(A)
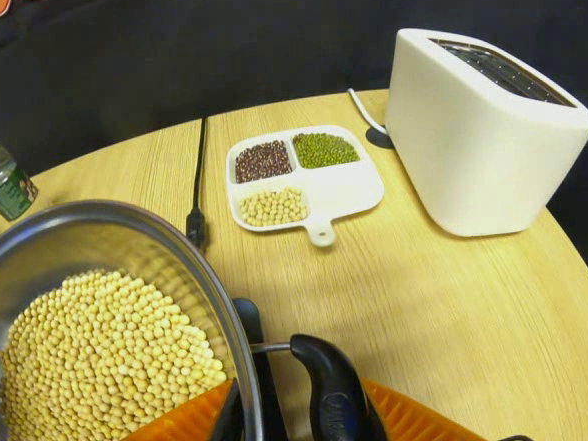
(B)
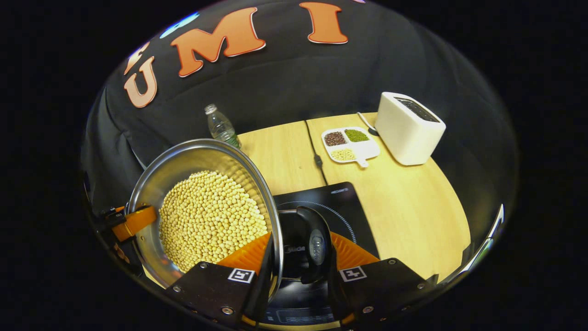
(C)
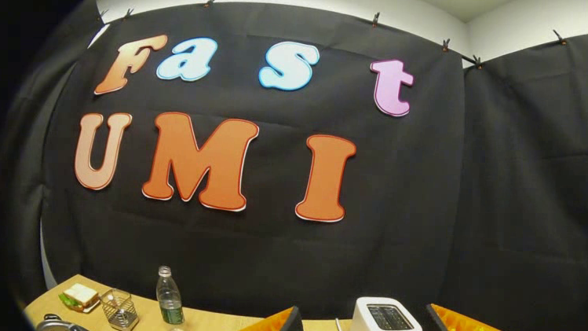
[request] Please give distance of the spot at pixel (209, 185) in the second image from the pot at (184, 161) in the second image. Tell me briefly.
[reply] The distance is about 5.8 cm.
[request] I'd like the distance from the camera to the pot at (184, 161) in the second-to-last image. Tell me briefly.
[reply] Around 17.1 cm.
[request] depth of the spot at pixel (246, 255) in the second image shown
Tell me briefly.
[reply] 8.5 cm from the camera.
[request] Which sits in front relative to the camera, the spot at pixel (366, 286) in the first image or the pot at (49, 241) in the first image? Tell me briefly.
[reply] The pot at (49, 241) in the first image, I think.
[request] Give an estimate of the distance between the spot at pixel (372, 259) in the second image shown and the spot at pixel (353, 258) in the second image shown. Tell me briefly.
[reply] Roughly 1.4 cm.
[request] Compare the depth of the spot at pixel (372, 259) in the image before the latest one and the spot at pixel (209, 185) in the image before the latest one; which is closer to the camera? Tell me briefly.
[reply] That would be the spot at pixel (372, 259) in the image before the latest one.
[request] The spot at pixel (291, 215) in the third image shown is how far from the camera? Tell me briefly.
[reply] It's 71.5 cm away.
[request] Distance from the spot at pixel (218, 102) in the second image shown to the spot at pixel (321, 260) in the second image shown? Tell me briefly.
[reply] Around 60.2 cm, point to point.
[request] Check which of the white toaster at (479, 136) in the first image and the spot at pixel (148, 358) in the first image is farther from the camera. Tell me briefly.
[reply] The white toaster at (479, 136) in the first image is the more distant one.
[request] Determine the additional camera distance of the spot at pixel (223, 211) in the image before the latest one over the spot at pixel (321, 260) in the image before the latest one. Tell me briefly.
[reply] Approximately 8.0 cm.
